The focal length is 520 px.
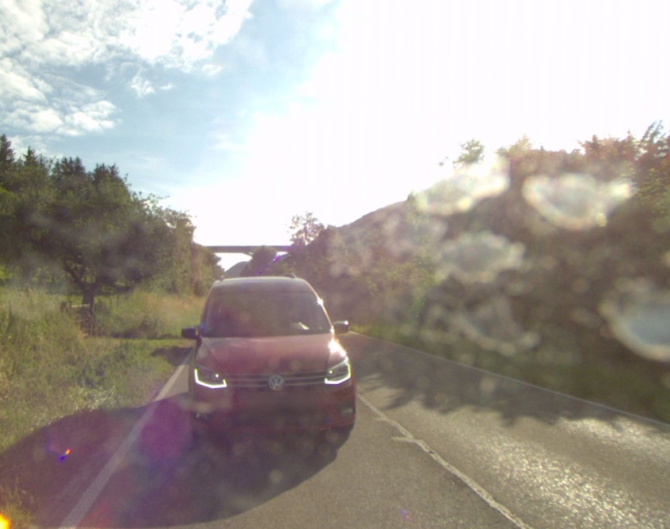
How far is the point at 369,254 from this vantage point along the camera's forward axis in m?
36.6

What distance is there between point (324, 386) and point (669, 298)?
32.5ft

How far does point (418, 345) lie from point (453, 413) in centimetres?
817

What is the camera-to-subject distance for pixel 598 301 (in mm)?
13944

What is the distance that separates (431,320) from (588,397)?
638 inches

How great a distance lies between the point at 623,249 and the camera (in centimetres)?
1342

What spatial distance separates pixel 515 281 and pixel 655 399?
933 centimetres

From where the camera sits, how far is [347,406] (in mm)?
5352

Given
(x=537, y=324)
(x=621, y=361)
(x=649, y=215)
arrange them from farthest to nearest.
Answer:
1. (x=537, y=324)
2. (x=621, y=361)
3. (x=649, y=215)

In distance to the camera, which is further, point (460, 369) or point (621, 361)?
point (621, 361)

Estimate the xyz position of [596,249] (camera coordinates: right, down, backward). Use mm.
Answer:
(6070, -296, -14197)

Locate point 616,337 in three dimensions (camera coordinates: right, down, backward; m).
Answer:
(6.80, 1.89, -14.69)

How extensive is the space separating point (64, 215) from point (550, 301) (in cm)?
1752

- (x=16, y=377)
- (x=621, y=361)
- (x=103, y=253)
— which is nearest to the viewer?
(x=16, y=377)

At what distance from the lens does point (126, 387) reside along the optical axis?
809cm

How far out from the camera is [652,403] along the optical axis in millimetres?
7873

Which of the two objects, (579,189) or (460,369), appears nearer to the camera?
(460,369)

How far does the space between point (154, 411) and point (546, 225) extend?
16171 millimetres

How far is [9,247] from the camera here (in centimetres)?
1840

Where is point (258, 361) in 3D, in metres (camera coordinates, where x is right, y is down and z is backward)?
(-0.84, 1.02, -5.36)

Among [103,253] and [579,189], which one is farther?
[103,253]

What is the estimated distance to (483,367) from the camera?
11.2 meters

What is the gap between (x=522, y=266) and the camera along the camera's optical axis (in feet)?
60.3
